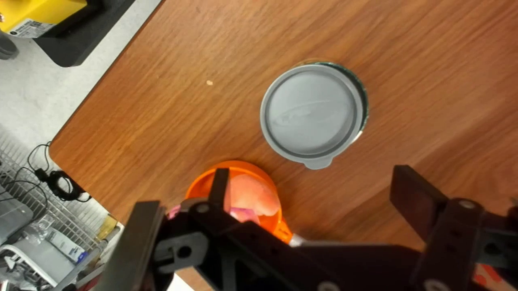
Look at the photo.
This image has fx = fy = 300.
Input: The grey lid at 311,113 width? (Unit: millimeters) Digits only.
Output: 71
